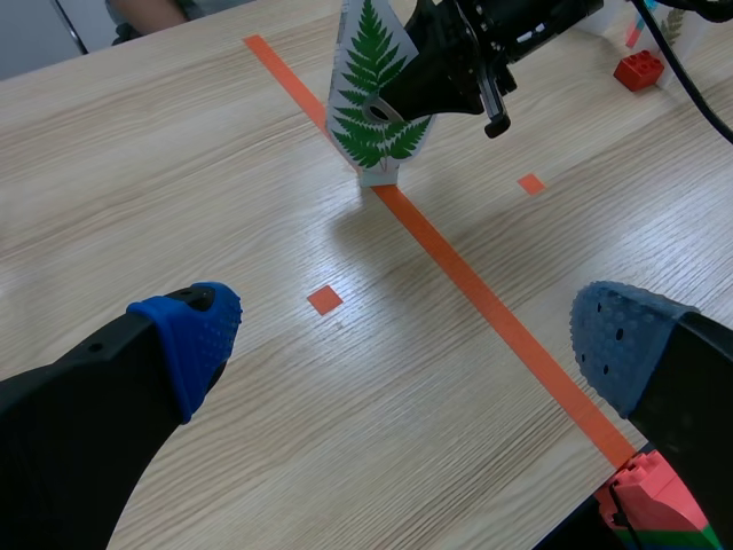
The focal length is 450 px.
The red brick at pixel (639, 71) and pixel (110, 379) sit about 564 millimetres from each other.
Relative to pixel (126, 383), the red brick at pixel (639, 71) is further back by 389 millimetres.
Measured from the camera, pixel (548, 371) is 320 millimetres away.
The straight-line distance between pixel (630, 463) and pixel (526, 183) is 241 millimetres.
